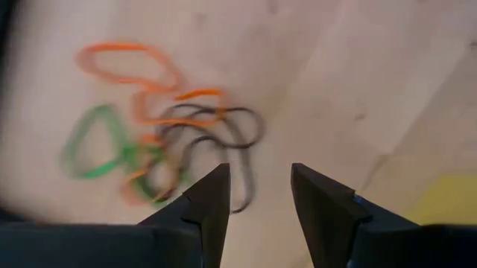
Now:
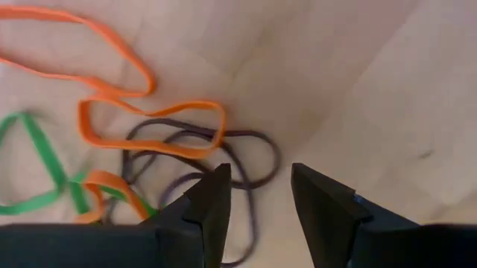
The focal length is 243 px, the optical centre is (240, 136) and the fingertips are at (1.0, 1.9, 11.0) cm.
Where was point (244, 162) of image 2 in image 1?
[239, 130]
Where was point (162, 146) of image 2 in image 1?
[186, 120]
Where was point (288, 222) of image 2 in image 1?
[277, 177]
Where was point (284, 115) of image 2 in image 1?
[260, 95]
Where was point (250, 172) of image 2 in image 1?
[243, 136]
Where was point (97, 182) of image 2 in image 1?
[147, 144]
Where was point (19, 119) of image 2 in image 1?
[102, 110]
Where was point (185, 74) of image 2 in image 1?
[198, 74]
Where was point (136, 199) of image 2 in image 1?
[170, 156]
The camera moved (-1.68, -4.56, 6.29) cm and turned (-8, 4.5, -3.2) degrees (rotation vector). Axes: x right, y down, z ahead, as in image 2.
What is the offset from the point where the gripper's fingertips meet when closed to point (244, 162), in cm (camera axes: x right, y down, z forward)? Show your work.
Match in image 1: (239, 130)
Lens distortion: small
With the camera's turn undone = (239, 130) rotated by (8, -4.5, 3.2) degrees = (221, 95)
Disparity in y = 95 - 162 = -67 px
Pixels from centre = 95 - 136 = -41 px
Depth = (focal length · move down - pixels from centre · move ahead) / disparity = (243 · (-4.56) - (-41) · 6.29) / (-67) = (-1108.08 - (-257.89)) / (-67) = -850.19 / (-67) = 12.7 cm
Right of the camera = (x - centre x) · depth / focal length = (244 - 240) · 12.7 / 243 = 0.2 cm
Down from the camera = (y - centre y) · depth / focal length = (162 - 136) · 12.7 / 243 = 1.4 cm
Offset = (right, down, depth) - fingertips = (0.2, 1.4, 12.7) - (1.0, 1.9, 11.0) = (-0.8, -0.5, 1.7) cm
Between the fingers? no
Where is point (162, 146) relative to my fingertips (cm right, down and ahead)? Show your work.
Match in image 1: (186, 120)
Lens distortion: small
With the camera's turn undone = (186, 120) rotated by (8, -4.5, 3.2) degrees = (166, 81)
Disparity in y = 81 - 146 = -65 px
Pixels from centre = 81 - 136 = -55 px
Depth = (focal length · move down - pixels from centre · move ahead) / disparity = (243 · (-4.56) - (-55) · 6.29) / (-65) = (-1108.08 - (-345.95)) / (-65) = -762.13 / (-65) = 11.7 cm
Right of the camera = (x - centre x) · depth / focal length = (162 - 240) · 11.7 / 243 = -3.8 cm
Down from the camera = (y - centre y) · depth / focal length = (146 - 136) · 11.7 / 243 = 0.5 cm
Offset = (right, down, depth) - fingertips = (-3.8, 0.5, 11.7) - (1.0, 1.9, 11.0) = (-4.8, -1.4, 0.7) cm
Between the fingers? maybe
